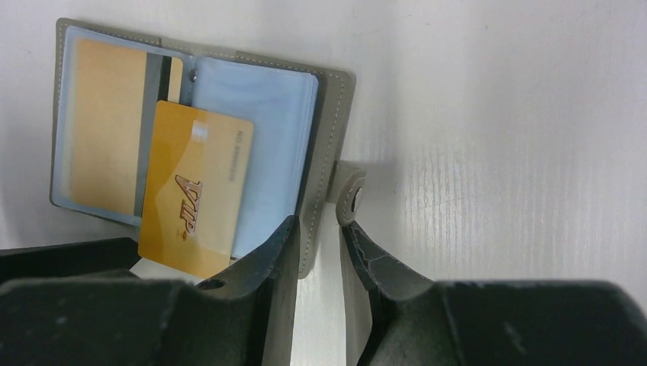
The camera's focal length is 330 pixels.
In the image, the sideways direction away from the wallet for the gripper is right.
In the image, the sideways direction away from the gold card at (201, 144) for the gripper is right.
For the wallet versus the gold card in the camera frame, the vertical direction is up.
